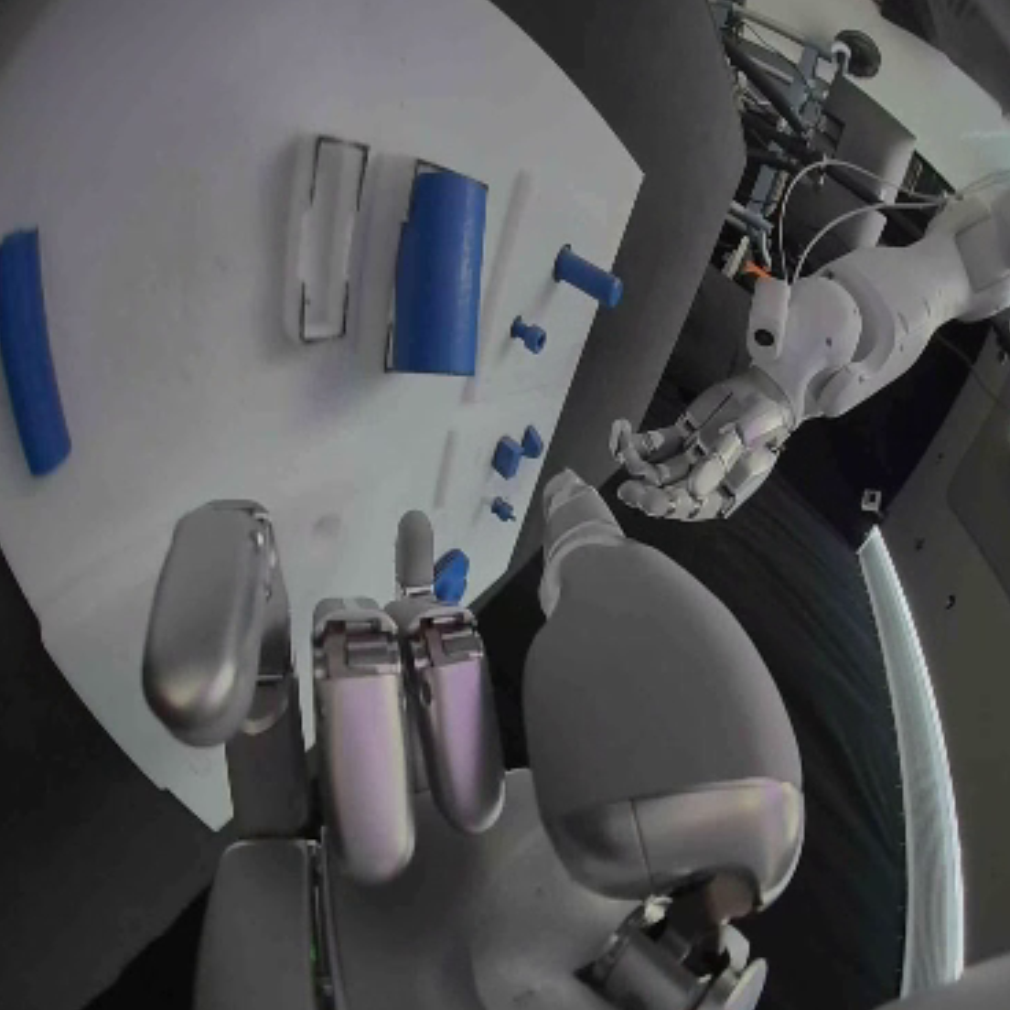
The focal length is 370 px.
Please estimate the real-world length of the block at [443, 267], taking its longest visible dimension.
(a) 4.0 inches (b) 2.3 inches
b

